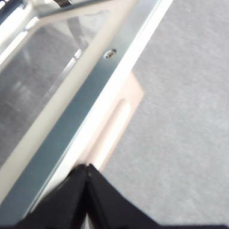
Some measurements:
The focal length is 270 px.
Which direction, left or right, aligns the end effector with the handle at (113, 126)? right
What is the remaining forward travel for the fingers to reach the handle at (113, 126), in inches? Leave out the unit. 1.8
